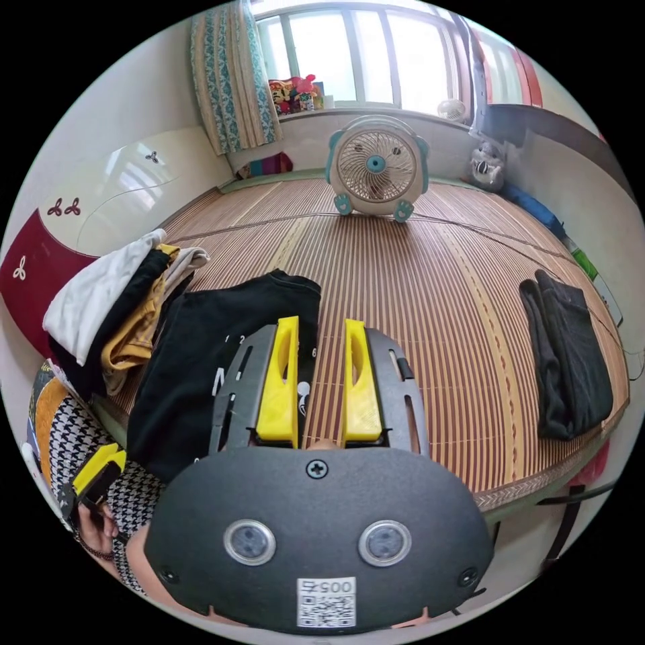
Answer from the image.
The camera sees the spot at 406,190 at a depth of 0.51 m.
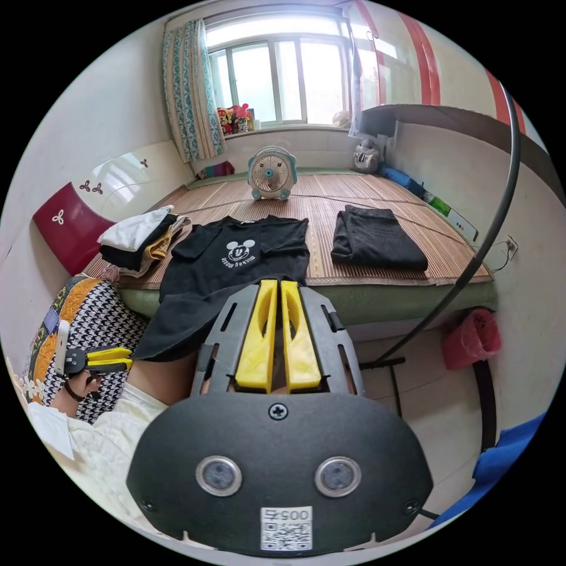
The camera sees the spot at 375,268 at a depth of 0.60 m.
